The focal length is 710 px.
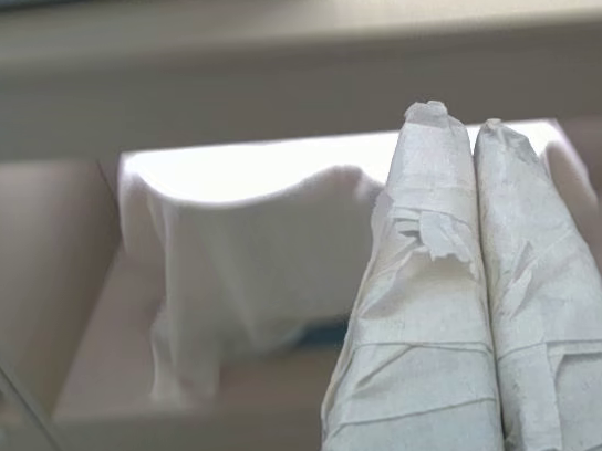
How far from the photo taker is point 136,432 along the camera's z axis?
3.138 ft

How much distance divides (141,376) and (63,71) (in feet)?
1.63

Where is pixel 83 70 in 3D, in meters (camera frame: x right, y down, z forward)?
(-0.165, -0.120, 0.577)

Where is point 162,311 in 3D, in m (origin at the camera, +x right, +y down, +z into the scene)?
(-0.174, 0.108, 0.960)

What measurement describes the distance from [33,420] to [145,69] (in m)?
0.56

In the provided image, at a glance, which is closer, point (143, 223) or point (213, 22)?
point (213, 22)

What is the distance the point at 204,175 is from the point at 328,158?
0.474 ft

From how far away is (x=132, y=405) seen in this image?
0.94m

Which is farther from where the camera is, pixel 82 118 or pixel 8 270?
pixel 8 270

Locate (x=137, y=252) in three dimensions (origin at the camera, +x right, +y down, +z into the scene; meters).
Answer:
(-0.210, 0.034, 0.981)

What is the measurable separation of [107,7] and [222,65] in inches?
5.27

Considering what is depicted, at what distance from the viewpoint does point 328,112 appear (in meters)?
0.59

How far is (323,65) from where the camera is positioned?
555 millimetres

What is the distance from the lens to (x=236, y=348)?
93.3 cm

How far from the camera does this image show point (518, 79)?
54.7cm

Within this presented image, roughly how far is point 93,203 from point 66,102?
0.49 m

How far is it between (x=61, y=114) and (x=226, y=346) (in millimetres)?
411

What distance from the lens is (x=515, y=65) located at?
0.54 m

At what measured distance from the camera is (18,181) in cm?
89.9

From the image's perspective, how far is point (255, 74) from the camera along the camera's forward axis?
0.57 meters
